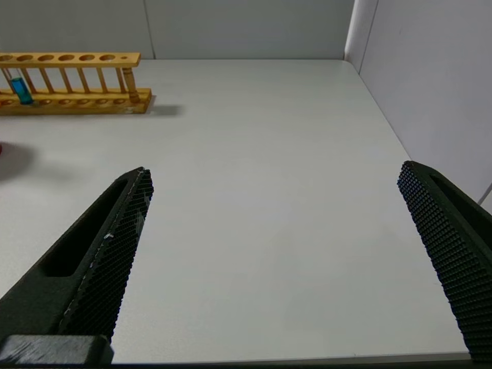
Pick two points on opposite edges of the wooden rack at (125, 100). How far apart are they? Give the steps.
Real span ≈ 9.9 cm
Edge pixels: (58, 53), (58, 114)
Apparent span = 114 - 53 = 61 px
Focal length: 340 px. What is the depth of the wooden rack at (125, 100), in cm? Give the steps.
Distance from the camera = focal length · real span / apparent span = 340 · 9.9 / 61 = 55.2 cm
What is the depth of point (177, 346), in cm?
28.1
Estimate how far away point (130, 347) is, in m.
0.275
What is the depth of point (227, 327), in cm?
29.6
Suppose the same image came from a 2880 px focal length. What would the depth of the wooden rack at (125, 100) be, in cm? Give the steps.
Distance from the camera = focal length · real span / apparent span = 2880 · 9.9 / 61 = 467.4 cm
